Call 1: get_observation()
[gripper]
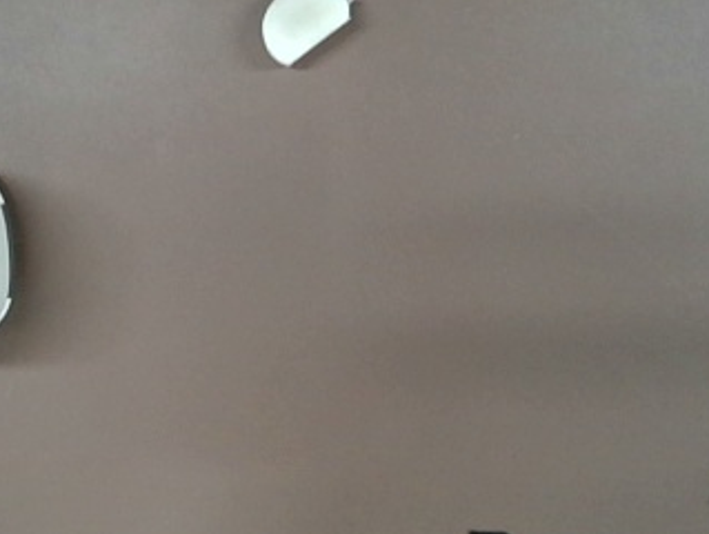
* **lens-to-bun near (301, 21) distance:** 58 cm
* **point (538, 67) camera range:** 62 cm
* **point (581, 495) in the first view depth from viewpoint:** 68 cm
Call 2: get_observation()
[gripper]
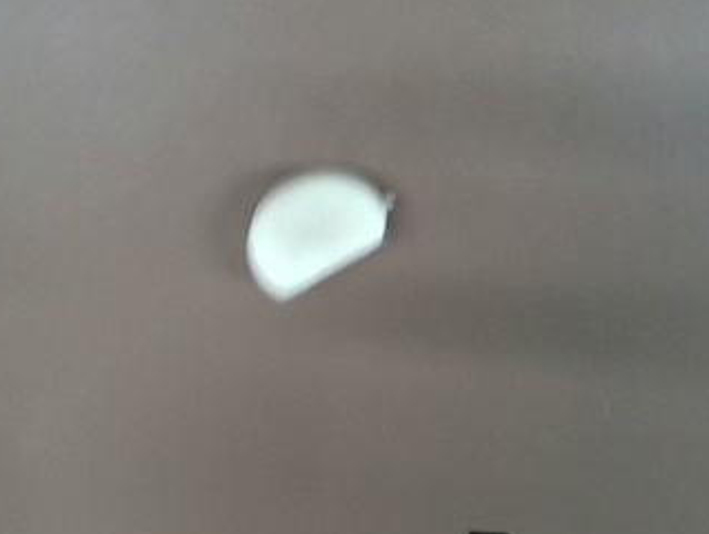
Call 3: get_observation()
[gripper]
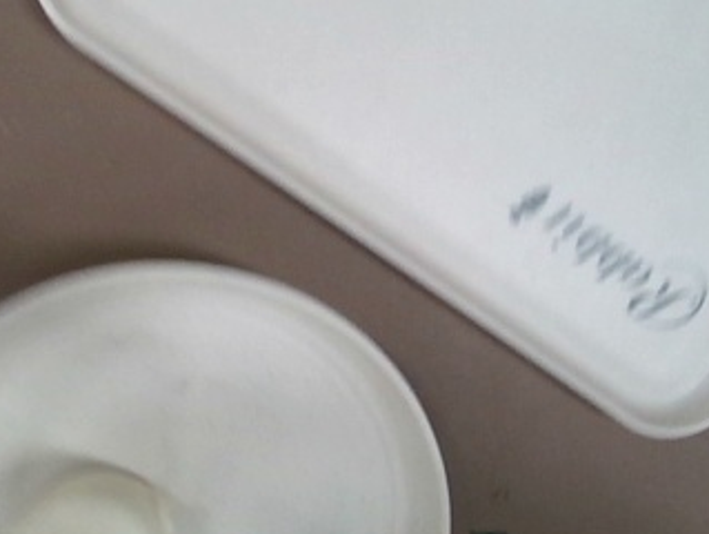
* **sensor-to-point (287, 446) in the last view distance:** 30 cm
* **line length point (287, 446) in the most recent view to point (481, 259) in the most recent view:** 9 cm
